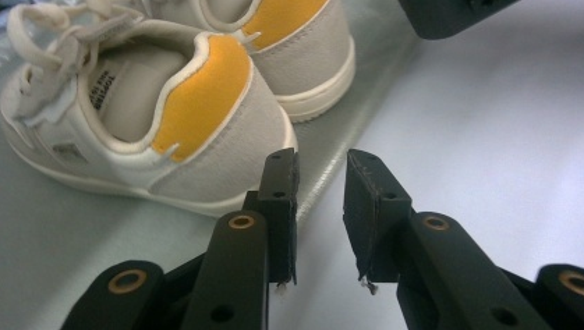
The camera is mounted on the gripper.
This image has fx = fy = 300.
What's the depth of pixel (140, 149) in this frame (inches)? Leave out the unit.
3.7

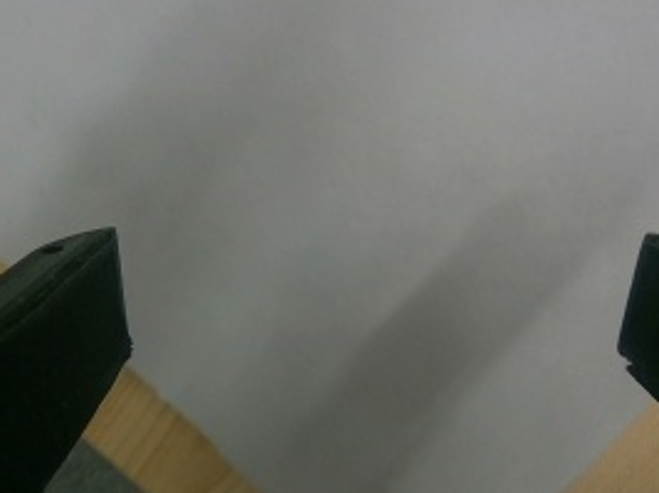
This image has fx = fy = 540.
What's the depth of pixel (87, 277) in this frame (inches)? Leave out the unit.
3.2

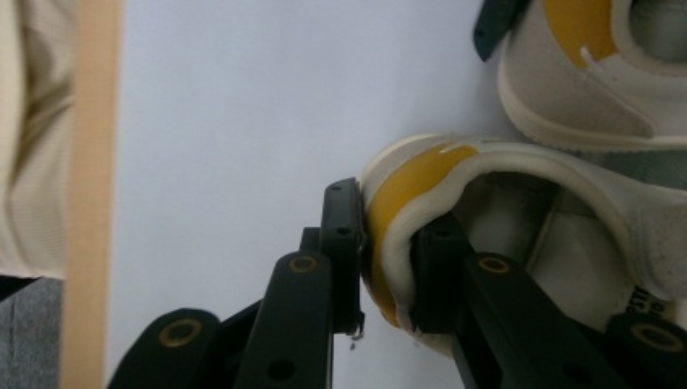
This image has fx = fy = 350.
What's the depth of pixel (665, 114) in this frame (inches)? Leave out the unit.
3.4

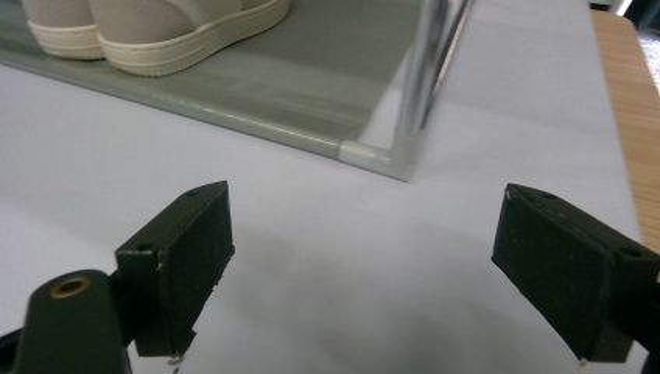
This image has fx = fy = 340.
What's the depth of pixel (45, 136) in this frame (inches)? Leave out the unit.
7.4

